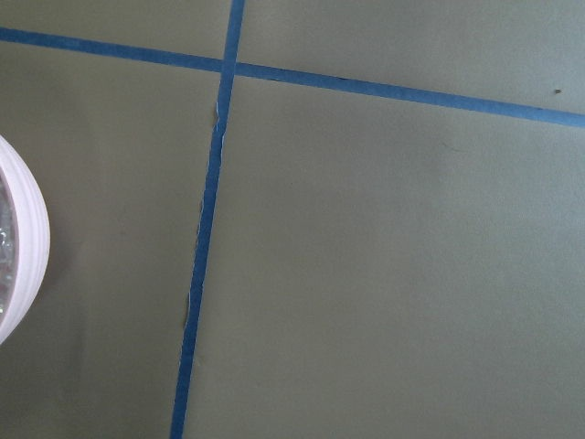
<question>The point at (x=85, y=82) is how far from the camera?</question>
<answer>12.8 inches</answer>
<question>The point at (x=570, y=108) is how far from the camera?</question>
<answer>13.2 inches</answer>
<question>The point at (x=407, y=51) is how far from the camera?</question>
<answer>13.0 inches</answer>
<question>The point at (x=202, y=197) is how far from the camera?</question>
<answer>12.9 inches</answer>
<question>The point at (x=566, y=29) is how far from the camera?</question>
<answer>13.2 inches</answer>
